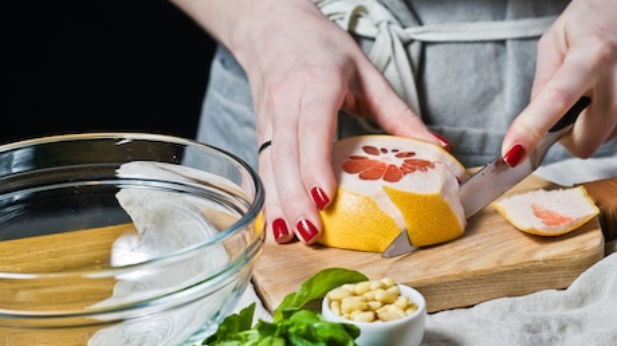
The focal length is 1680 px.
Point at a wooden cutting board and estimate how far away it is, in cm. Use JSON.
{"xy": [463, 259], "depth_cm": 121.7}
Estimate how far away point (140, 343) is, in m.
1.046
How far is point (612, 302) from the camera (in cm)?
116.4
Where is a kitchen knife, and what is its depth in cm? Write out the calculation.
Location: (498, 177)
Endpoints: (382, 255), (589, 102)
Span in the image = sqrt((589 - 382)^2 + (255 - 102)^2) = 257 px
True span: about 19.6 cm
Distance from the camera = focal length * true span / span in the image = 1680 * 19.6 / 257 = 128.1 cm
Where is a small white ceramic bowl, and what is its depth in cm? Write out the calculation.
Location: (390, 329)
Endpoints: (325, 318), (424, 326)
Span in the image = sqrt((424 - 325)^2 + (326 - 318)^2) = 99 px
True span: about 6.3 cm
Distance from the camera = focal length * true span / span in the image = 1680 * 6.3 / 99 = 106.9 cm
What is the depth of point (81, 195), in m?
1.219
